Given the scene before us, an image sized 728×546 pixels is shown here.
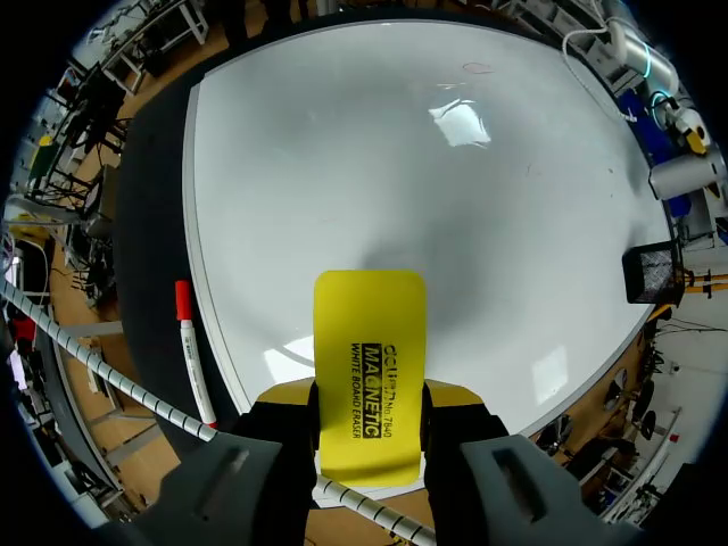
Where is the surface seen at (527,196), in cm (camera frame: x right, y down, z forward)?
(15.5, -8.1, 18.9)

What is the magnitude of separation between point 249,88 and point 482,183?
28.4cm

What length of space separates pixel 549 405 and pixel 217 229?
1.250 feet

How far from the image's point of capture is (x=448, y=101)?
0.635 ft

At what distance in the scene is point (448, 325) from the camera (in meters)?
0.181

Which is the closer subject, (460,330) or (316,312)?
(316,312)

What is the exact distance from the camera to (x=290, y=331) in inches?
7.00

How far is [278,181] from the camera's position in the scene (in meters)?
0.185

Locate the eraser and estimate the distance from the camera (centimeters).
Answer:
[370, 364], 8.9 centimeters

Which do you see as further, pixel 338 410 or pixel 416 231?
pixel 416 231

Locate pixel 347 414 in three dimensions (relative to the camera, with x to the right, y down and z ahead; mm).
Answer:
(-9, 55, 86)

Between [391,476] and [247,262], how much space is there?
18.1cm

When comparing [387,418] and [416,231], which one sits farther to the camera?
[416,231]

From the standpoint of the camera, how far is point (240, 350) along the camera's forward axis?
0.176 metres

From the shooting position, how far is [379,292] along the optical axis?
0.095 metres

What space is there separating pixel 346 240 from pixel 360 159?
0.073 meters

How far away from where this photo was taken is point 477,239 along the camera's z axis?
0.609 feet

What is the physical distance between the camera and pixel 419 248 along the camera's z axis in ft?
0.603
